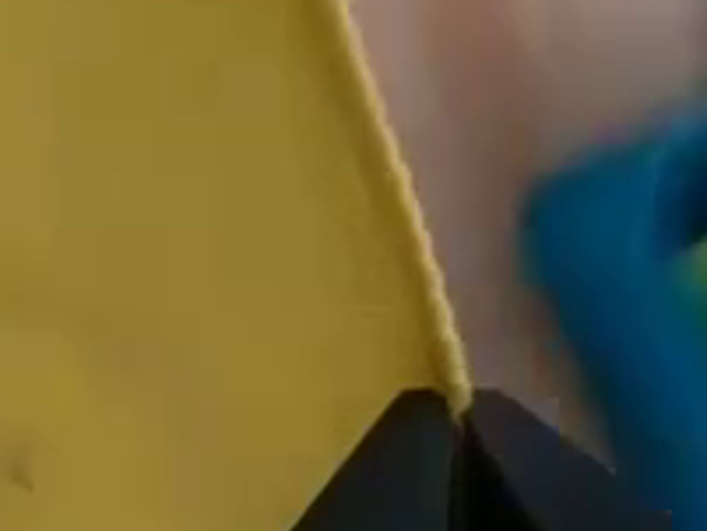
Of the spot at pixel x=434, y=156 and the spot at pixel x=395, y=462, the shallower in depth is the spot at pixel x=395, y=462.
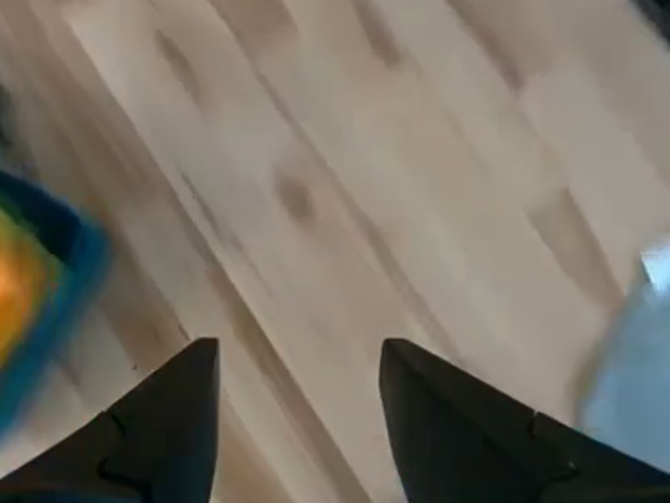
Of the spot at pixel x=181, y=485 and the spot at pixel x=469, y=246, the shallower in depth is the spot at pixel x=181, y=485.
